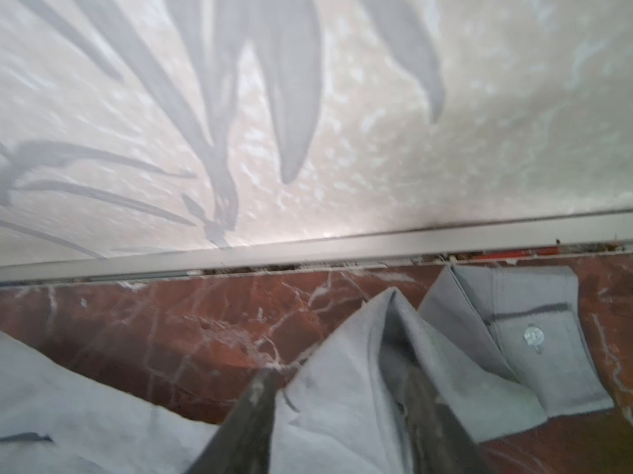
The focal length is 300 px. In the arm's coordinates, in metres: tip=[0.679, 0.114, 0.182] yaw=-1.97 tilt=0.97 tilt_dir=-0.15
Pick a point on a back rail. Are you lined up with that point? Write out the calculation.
Back rail: pixel (337, 244)
Where the gripper would land if lowered vertically: (404, 373)
Error right in the image ~ -0.054 m
Error up in the image ~ 0.107 m
Image right, in the arm's axes = (cos(yaw), sin(yaw)) = (cos(-1.97), sin(-1.97)) = (-0.389, -0.921)
Image up, in the arm's axes = (-sin(yaw), cos(yaw)) = (0.921, -0.389)
Move = error right * image right + error up * image up = -0.054 * (-0.389, -0.921) + 0.107 * (0.921, -0.389) = (0.120, 0.008) m
New position = tip + move = (0.679, 0.114) + (0.120, 0.008) = (0.799, 0.122) m
Distance to move = sqrt(0.120**2 + 0.008**2) = 0.120 m
Lined up (within 0.02 m)? 0.120 >= 0.02, so no
